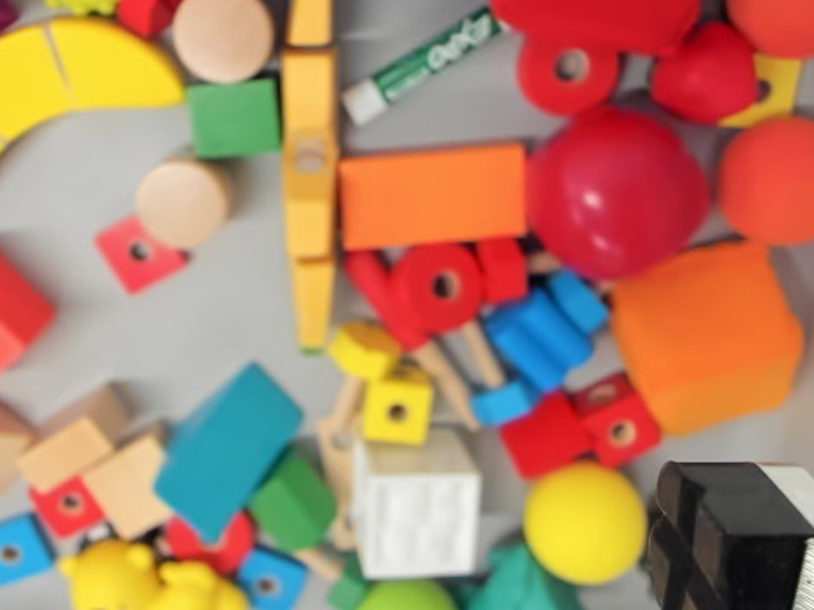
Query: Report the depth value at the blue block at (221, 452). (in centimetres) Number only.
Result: 45.1
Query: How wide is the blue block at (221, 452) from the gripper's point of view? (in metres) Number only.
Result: 0.050
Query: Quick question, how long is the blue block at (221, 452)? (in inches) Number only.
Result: 3.3
